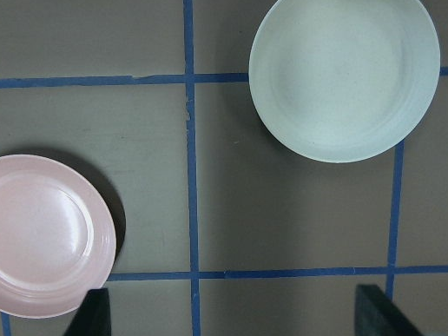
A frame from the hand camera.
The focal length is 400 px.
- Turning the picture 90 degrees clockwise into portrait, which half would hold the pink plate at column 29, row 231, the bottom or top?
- Top.
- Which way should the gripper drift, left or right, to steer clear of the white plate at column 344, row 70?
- Left.
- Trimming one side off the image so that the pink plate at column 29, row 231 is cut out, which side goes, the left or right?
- Left.
